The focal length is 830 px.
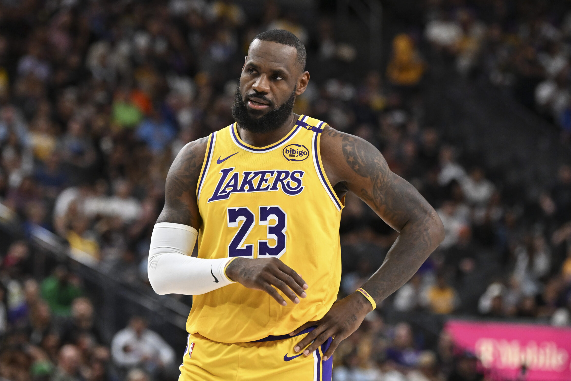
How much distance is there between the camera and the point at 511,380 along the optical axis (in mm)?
12721

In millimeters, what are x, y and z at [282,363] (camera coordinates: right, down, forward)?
(-14, 773, 3717)

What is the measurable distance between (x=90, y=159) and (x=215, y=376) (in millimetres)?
10775

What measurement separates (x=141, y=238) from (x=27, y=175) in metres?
1.97

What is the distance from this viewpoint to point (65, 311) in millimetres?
10926

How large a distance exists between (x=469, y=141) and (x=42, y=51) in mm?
9341

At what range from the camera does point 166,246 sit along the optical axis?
3931mm

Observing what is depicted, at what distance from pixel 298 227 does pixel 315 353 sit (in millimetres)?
581

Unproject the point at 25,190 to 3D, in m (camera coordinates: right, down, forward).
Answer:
(-3.84, -0.01, 12.33)

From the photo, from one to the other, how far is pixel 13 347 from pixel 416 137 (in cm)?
1045

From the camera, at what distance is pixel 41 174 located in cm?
1340

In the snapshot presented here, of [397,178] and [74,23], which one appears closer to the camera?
[397,178]

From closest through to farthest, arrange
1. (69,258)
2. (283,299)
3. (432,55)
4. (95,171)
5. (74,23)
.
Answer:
(283,299)
(69,258)
(95,171)
(74,23)
(432,55)

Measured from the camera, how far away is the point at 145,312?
37.4ft

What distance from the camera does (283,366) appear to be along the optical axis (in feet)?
12.2

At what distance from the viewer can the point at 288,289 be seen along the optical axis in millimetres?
3447

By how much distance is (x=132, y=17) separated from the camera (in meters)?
17.3

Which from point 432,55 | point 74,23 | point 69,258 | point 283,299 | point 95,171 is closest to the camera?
point 283,299

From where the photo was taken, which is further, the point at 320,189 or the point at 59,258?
the point at 59,258

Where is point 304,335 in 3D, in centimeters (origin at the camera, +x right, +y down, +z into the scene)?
(8, 66, 379)

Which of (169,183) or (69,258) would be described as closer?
(169,183)

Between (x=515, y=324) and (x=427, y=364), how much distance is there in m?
1.93

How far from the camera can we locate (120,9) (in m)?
17.3
